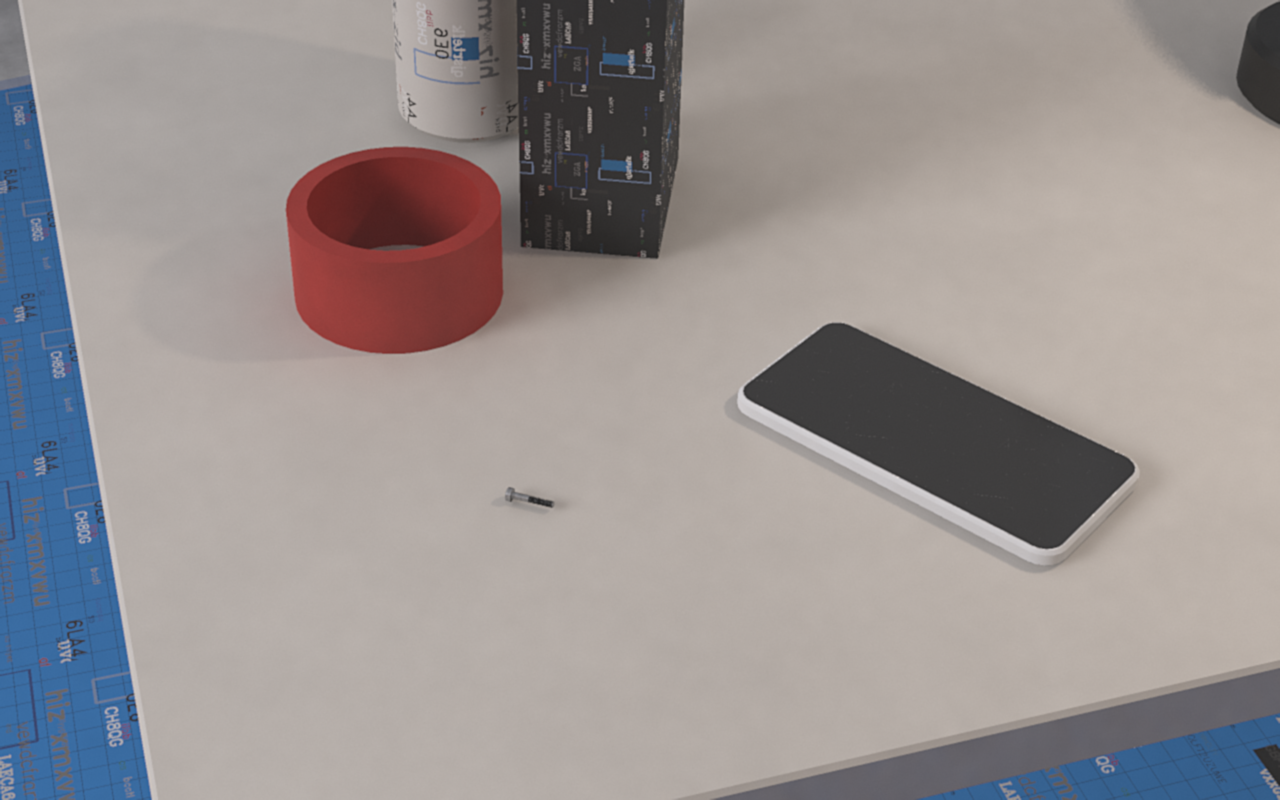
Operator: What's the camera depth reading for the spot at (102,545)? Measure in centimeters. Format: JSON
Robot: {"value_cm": 199.3}
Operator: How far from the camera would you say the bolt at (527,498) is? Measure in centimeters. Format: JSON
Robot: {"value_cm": 81.3}
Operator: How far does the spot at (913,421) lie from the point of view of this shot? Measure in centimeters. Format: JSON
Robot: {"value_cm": 85.0}
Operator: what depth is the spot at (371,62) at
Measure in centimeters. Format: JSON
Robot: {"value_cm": 109.5}
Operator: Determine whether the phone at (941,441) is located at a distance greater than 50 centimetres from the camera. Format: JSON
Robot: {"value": true}
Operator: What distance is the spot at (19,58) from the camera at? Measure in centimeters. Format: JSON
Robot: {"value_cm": 271.6}
